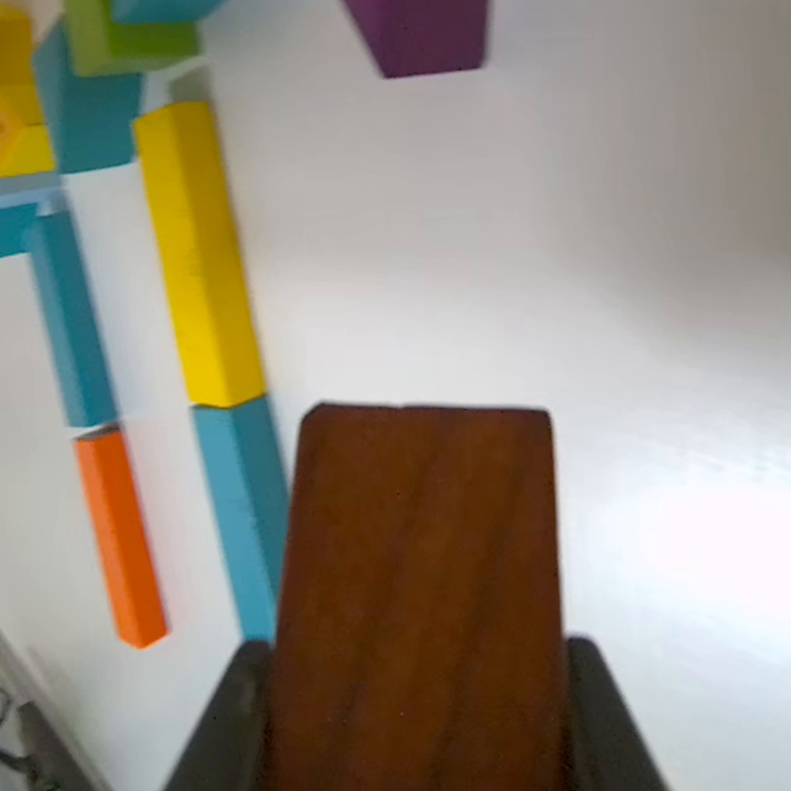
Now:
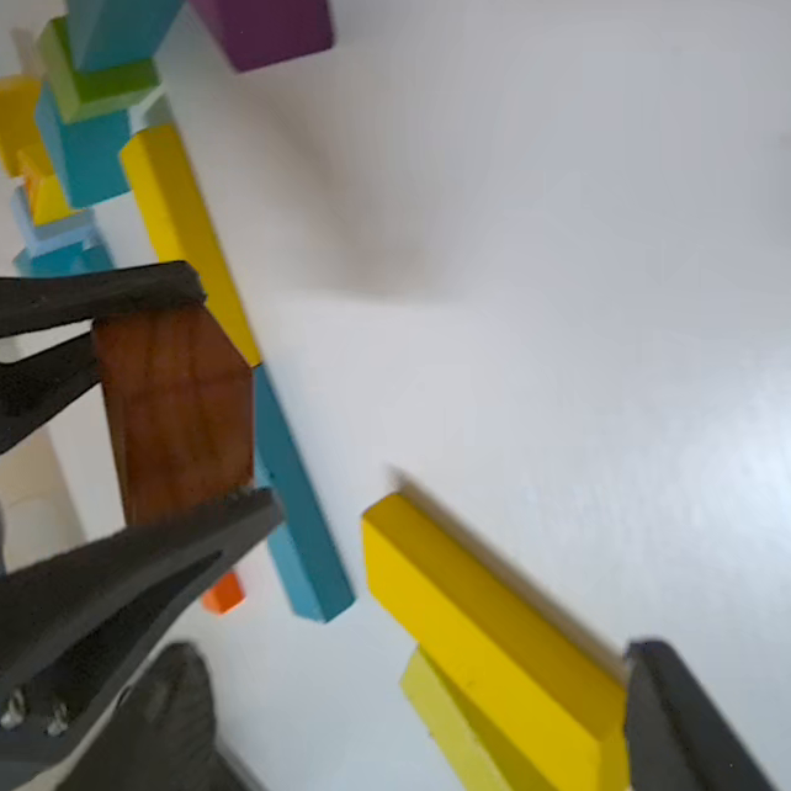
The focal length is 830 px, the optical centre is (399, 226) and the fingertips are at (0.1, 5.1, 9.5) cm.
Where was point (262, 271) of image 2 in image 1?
[286, 287]
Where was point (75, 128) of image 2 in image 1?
[87, 83]
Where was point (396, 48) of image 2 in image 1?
[545, 82]
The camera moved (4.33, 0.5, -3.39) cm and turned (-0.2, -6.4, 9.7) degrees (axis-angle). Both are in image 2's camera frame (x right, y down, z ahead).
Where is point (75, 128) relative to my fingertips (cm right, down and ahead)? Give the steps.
Match in image 1: (87, 83)
Lens distortion: small
With the camera's turn undone = (87, 83) rotated by (0.2, 6.4, -9.7) degrees = (170, 130)
Parallax in x = 170 - 75 = 95 px
Pixels from centre = 170 - 399 = -229 px
Depth = (focal length · move right - pixels from centre · move ahead) / parallax = (830 · 4.33 - (-229) · (-3.39)) / 95 = (3593.9 - 776.31) / 95 = 2817.59 / 95 = 29.7 cm
Right of the camera ≈ -11.6 cm
Down from the camera ≈ -3.3 cm
Offset = (right, down, depth) - fingertips = (-11.6, -3.3, 29.7) - (0.1, 5.1, 9.5) = (-11.7, -8.4, 20.2) cm
If I closed now, would that point be between the fingertips? no
